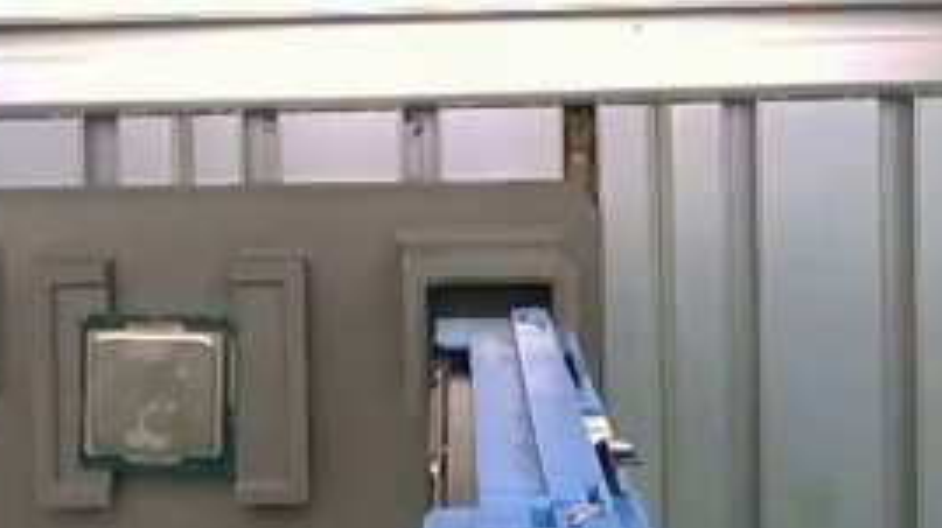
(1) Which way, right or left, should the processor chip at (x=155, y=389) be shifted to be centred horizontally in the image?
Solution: right
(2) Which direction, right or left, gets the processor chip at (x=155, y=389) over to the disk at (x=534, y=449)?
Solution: right
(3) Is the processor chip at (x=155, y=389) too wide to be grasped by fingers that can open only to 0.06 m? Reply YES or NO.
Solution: NO
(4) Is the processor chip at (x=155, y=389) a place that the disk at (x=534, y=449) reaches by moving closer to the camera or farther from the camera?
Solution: farther
